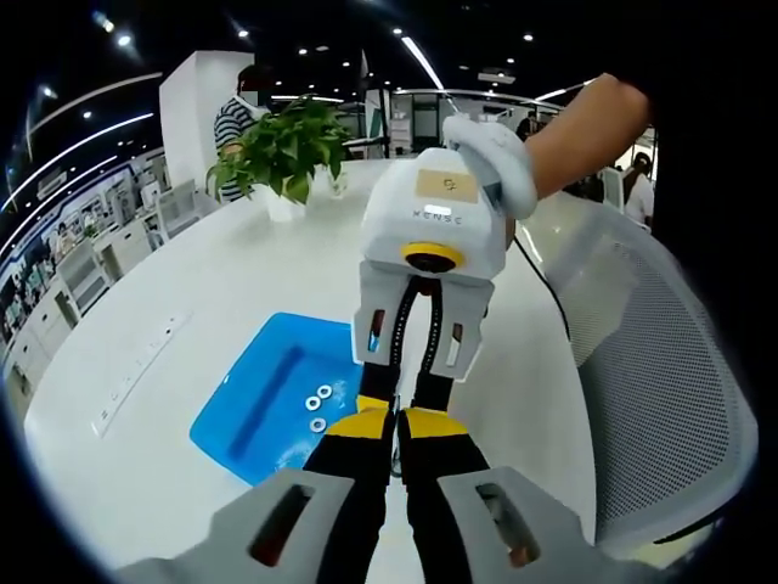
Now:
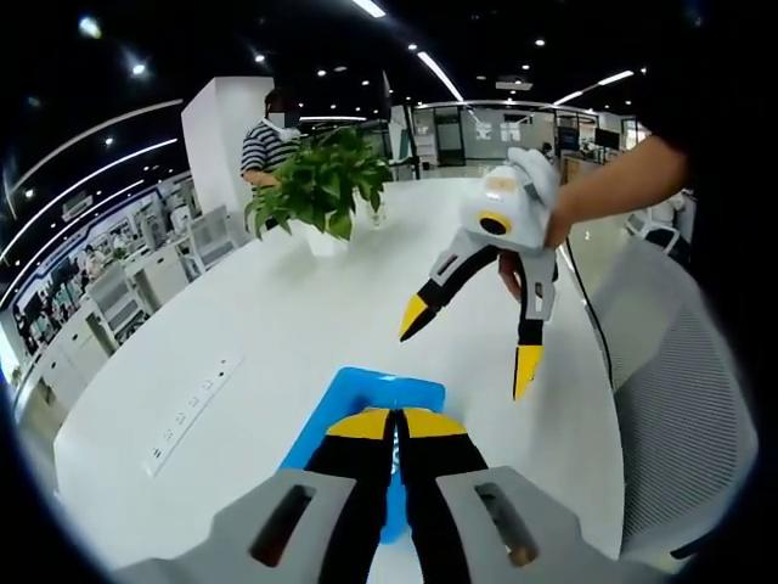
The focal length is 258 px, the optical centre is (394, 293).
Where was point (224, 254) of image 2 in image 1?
[188, 226]
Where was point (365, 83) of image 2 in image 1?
[346, 64]
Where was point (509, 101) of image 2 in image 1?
[490, 93]
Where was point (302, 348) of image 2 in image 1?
[246, 304]
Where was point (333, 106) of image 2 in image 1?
[311, 86]
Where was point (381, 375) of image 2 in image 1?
[313, 320]
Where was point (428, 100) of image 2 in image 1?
[408, 86]
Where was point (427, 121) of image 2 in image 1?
[405, 106]
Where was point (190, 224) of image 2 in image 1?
[158, 199]
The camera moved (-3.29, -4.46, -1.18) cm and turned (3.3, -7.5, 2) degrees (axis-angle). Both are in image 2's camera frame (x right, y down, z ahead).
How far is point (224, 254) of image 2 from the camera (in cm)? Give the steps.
Match in image 1: (188, 226)
Lens distortion: too large to triangulate
Depth: about 205.8 cm
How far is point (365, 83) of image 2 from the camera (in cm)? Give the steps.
Match in image 1: (346, 64)
Lens distortion: too large to triangulate
Depth: about 359.5 cm
